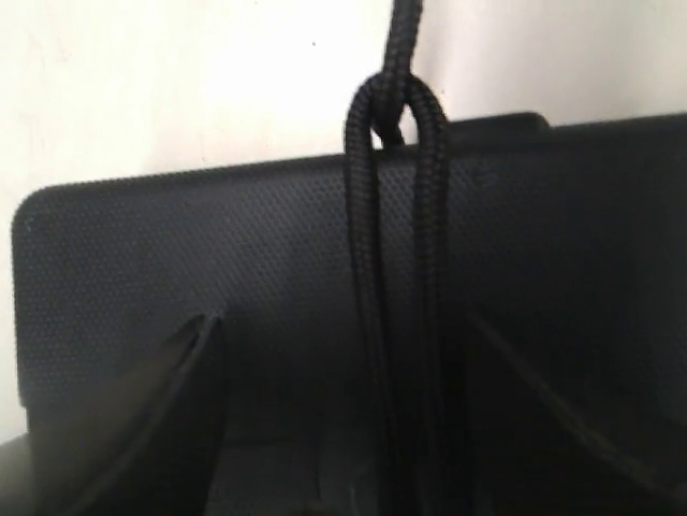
Centering the tool tip on the case seen at x=162, y=258 calls for a sideways translation of 1.8 in to the left.
Measured along the approach axis, the fingertips are short of the case seen at x=162, y=258 by 0.8 in.
To line up on the case seen at x=162, y=258, the camera view shows the gripper should go up.
